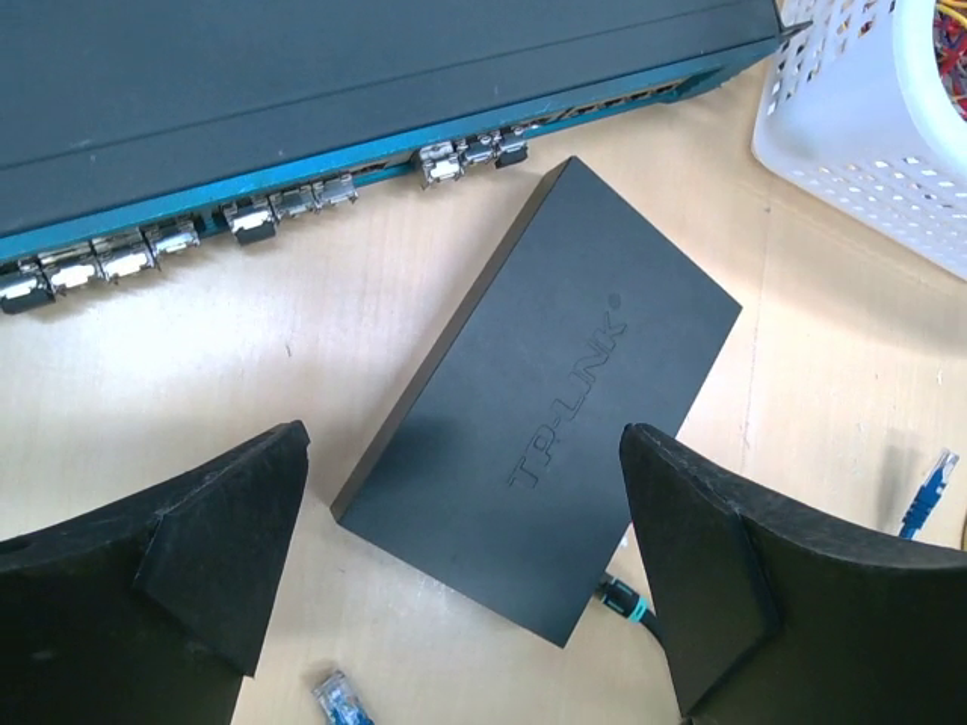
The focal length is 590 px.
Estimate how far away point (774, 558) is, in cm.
7.3
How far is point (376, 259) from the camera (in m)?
0.219
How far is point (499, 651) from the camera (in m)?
0.236
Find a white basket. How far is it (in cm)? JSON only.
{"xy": [861, 127], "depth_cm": 21.2}
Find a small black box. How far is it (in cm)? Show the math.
Pixel: (590, 328)
Edges: (444, 582), (649, 224)
Span in pixels = √((649 - 444)² + (582 - 224)²) = 413 px
Physical span ≈ 15.5 cm
Distance from the camera = focal length × physical span / span in pixels = 590 × 15.5 / 413 = 22.1 cm
